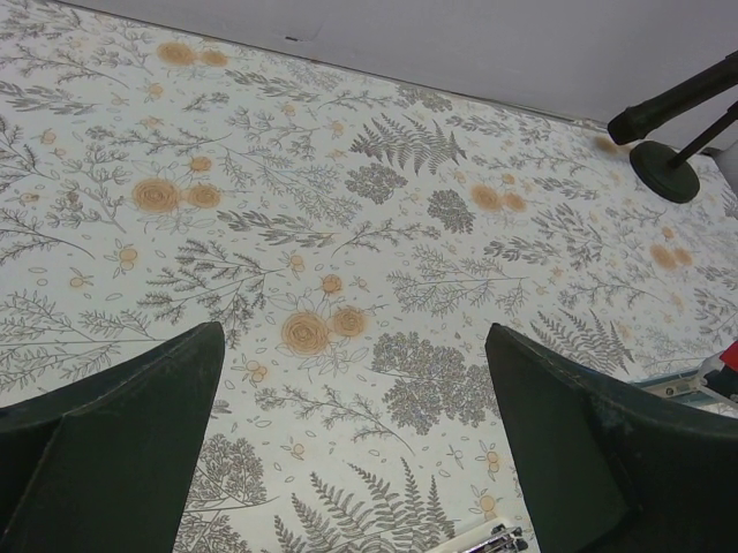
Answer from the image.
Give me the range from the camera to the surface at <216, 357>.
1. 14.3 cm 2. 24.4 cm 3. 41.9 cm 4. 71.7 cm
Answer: 1
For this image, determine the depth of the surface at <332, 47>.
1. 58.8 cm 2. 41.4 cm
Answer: 1
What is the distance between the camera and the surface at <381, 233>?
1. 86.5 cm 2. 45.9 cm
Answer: 2
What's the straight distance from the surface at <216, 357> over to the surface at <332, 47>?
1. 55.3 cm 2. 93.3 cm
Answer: 1
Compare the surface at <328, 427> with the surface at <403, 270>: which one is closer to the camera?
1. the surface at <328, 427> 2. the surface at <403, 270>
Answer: 1
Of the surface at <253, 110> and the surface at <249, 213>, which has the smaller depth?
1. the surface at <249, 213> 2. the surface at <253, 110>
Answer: 1
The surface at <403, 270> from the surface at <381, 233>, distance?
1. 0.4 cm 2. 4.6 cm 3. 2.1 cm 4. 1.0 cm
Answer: 2
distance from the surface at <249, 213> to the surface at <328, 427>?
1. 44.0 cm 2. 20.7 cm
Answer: 2
